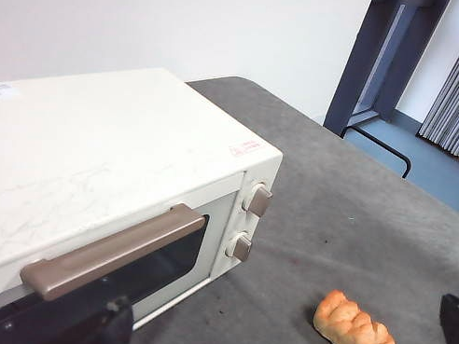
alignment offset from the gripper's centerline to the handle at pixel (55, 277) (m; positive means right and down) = [-0.147, 0.064]
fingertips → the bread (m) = 0.425
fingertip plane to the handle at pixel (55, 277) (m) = 0.131
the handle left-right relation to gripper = left
